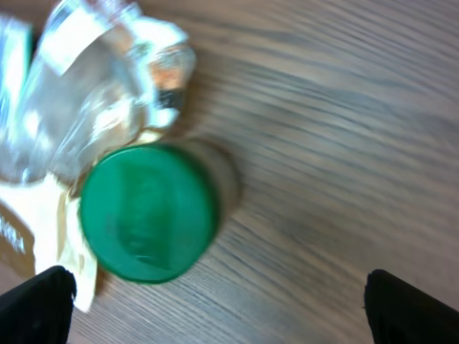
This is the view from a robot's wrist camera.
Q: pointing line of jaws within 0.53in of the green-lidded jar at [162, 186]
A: No
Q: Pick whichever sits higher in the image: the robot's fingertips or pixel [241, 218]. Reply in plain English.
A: Pixel [241, 218] is higher in the image.
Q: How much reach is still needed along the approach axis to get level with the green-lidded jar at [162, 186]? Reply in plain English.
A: Along the gripper's pointing direction, the green-lidded jar at [162, 186] lies ahead of the fingertips by 0.050m.
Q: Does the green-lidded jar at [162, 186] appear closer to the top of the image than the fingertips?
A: Yes.
